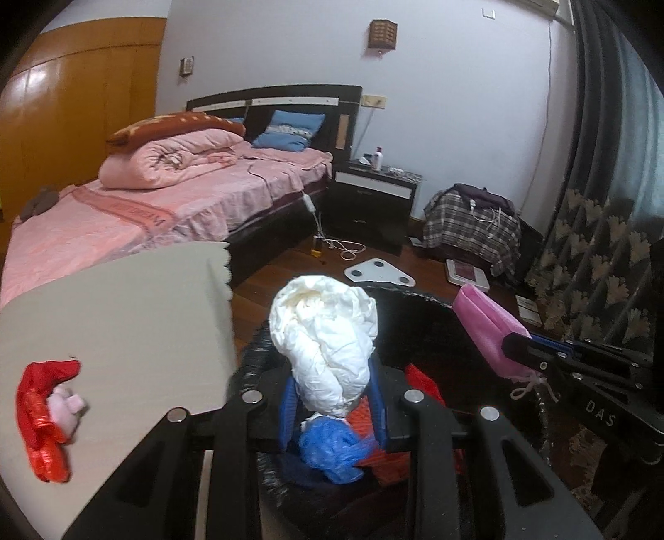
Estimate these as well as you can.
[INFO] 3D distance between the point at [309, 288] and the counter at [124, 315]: 317 millimetres
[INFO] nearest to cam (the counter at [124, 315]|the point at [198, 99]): the counter at [124, 315]
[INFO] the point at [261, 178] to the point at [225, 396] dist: 1096 millimetres
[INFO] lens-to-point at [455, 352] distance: 326 millimetres
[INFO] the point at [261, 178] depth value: 1094 millimetres
